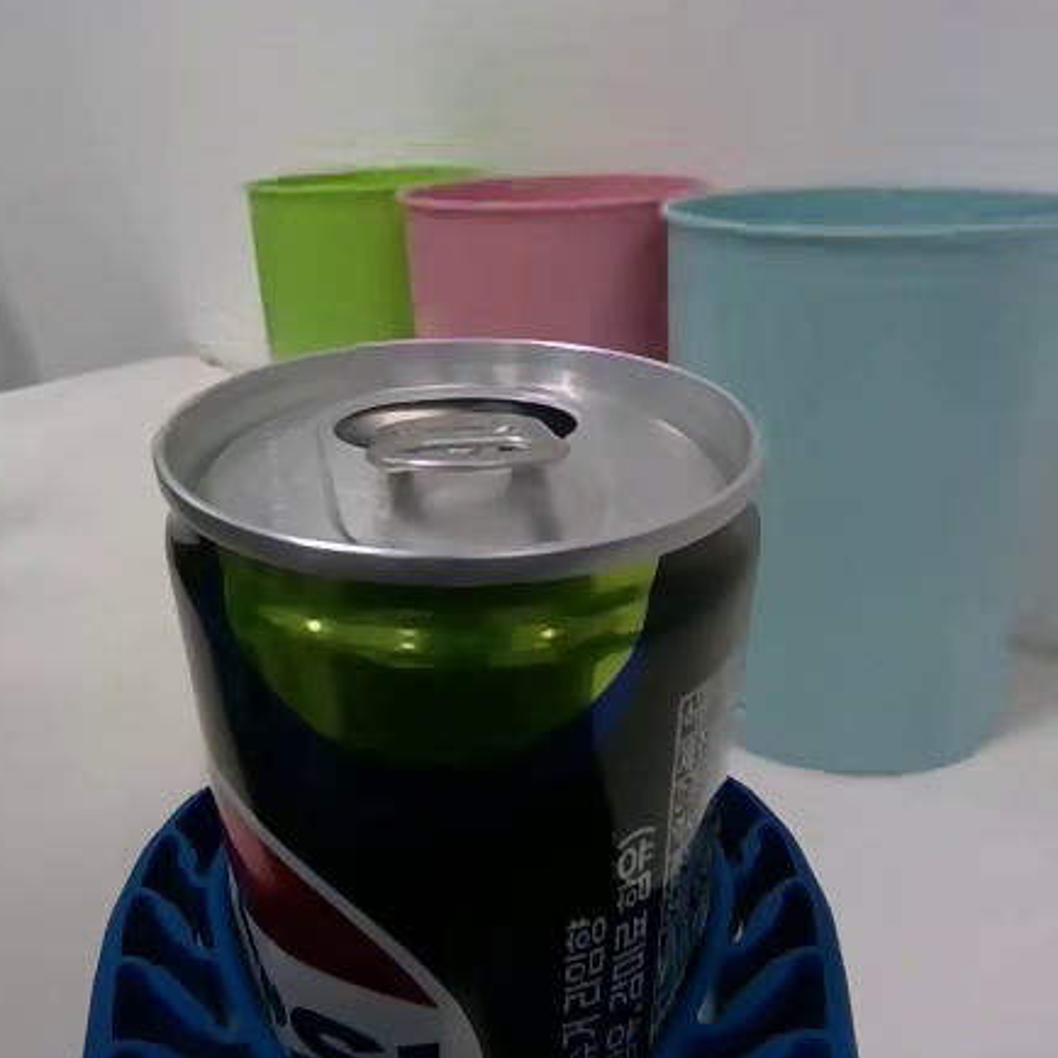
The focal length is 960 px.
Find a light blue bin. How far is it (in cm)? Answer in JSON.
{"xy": [893, 379], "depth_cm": 32.8}
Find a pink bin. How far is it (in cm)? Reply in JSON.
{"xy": [576, 259], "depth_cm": 43.8}
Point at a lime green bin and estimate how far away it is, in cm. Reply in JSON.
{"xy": [325, 259], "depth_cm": 57.4}
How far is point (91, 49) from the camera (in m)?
1.060
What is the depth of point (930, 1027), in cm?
28.6
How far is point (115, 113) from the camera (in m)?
1.060
